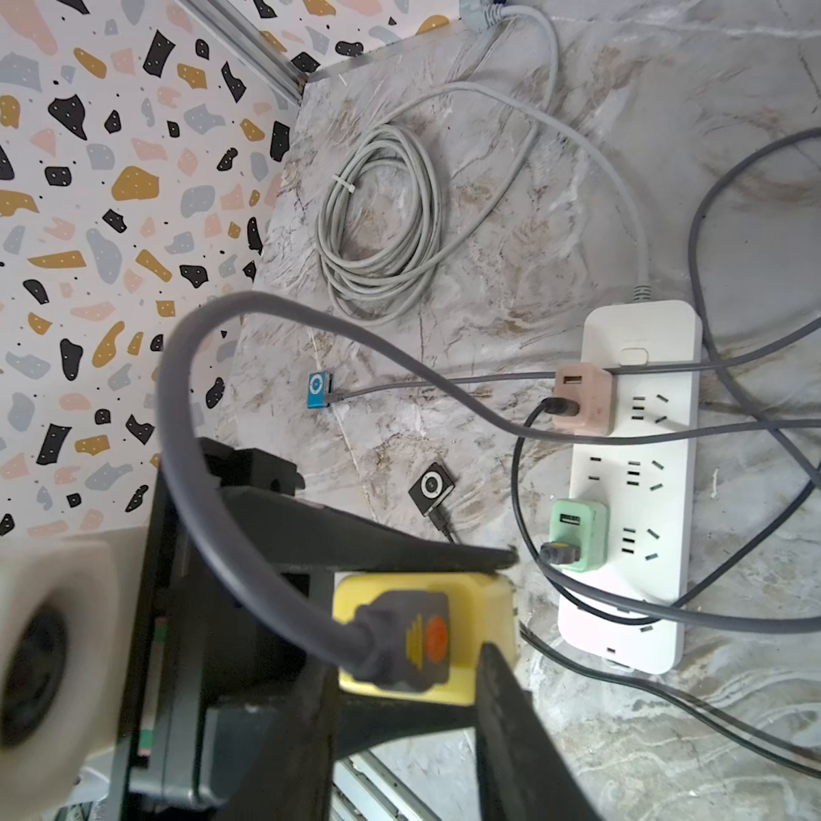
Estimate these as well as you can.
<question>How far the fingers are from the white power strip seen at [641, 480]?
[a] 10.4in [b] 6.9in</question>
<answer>[a] 10.4in</answer>
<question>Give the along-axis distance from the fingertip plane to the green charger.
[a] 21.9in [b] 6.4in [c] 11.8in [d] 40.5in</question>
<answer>[b] 6.4in</answer>
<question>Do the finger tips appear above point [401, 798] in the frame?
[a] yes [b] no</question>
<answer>[a] yes</answer>
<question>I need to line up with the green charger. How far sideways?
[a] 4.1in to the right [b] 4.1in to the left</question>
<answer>[a] 4.1in to the right</answer>
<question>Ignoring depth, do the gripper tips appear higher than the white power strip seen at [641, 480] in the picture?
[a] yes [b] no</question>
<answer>[b] no</answer>
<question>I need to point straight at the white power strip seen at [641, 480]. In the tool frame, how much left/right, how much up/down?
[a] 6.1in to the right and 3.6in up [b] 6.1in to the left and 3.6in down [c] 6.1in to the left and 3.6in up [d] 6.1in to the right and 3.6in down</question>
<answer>[d] 6.1in to the right and 3.6in down</answer>
